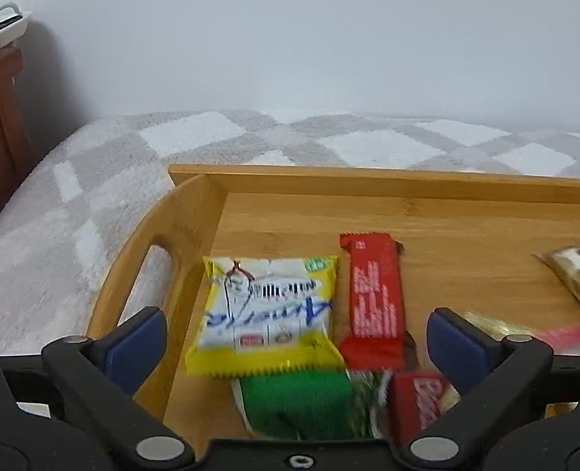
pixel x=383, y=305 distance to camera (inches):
9
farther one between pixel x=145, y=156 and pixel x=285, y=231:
pixel x=145, y=156
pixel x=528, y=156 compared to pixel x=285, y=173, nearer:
pixel x=285, y=173
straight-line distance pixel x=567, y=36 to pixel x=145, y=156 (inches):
18
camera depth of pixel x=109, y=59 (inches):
19
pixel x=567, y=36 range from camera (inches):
17
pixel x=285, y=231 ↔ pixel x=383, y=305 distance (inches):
4
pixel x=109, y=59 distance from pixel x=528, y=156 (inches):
18
